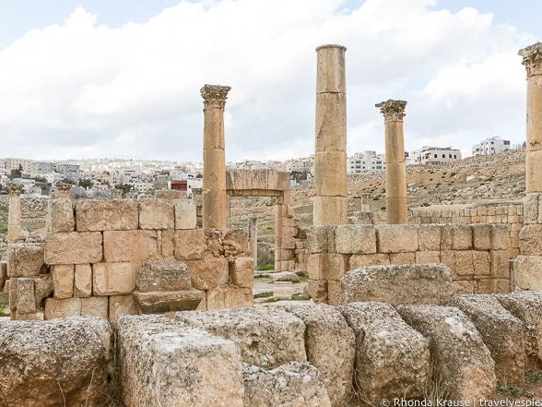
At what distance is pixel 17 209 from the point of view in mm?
28622

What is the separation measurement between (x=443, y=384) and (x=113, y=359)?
216 centimetres

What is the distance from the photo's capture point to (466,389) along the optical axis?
3.58 meters

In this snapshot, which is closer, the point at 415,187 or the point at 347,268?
the point at 347,268

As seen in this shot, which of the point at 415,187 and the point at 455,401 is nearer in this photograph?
the point at 455,401

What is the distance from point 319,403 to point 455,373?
115cm

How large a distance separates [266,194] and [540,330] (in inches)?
759

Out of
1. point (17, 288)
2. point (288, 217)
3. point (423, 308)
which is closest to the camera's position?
point (423, 308)

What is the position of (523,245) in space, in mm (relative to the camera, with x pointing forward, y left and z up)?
(9483, -4398, -740)

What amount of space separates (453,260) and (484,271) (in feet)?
2.33

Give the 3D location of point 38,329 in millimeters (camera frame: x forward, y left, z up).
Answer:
(3070, 1323, -713)

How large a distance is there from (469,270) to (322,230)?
298 centimetres

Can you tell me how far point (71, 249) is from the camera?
775 cm

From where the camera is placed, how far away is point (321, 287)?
10614 millimetres

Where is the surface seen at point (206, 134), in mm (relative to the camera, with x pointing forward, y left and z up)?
(17189, 2031, 2191)

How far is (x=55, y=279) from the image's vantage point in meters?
7.73

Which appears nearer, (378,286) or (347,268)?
(378,286)

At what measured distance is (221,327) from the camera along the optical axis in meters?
3.41

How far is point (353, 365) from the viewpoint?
12.0ft

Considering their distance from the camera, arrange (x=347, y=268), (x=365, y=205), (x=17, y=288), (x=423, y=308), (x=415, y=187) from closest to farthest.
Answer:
(x=423, y=308) → (x=17, y=288) → (x=347, y=268) → (x=365, y=205) → (x=415, y=187)

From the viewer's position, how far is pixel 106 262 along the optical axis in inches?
312

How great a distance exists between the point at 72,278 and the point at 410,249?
19.5ft

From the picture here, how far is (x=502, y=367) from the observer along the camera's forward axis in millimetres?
3995
